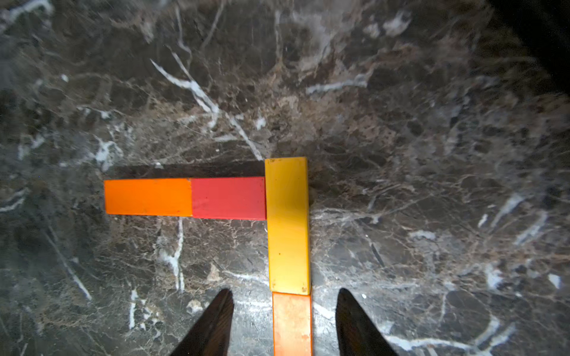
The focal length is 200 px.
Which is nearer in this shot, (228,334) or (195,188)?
(228,334)

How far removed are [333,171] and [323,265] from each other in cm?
6.7

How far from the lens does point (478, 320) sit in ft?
0.430

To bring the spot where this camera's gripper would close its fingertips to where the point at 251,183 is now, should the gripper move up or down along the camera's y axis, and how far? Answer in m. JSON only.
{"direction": "up", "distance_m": 0.050}

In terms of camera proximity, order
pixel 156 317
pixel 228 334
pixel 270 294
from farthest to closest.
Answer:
1. pixel 156 317
2. pixel 270 294
3. pixel 228 334

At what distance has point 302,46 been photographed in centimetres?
14.6

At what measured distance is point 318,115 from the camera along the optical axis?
0.147 m

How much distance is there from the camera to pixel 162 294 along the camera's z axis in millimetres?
186

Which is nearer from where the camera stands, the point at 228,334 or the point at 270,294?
the point at 228,334

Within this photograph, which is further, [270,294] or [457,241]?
[270,294]

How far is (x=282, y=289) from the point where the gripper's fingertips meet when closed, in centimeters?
5.5

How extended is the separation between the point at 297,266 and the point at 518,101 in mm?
168

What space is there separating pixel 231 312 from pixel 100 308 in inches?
8.21

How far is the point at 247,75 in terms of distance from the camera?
157mm

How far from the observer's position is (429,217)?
0.440 ft

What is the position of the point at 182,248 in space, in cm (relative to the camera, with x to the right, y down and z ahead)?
(-8.9, 5.5, 17.9)

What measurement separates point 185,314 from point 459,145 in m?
0.249

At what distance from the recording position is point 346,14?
138 millimetres

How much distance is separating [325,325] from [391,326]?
0.047m

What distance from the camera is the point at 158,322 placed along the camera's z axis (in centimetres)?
19.0

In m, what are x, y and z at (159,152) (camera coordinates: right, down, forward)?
(-0.110, -0.025, 0.179)

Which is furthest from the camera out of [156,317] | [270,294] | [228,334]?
[156,317]

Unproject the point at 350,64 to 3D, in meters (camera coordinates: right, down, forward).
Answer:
(0.048, -0.077, 0.140)

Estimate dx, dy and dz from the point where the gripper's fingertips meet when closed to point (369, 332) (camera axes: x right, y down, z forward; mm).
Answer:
(29, -4, -28)

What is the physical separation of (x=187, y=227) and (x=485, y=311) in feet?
0.739

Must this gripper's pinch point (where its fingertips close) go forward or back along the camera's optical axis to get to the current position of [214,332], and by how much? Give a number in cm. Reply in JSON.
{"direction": "back", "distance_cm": 2.4}

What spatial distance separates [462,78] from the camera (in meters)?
0.126
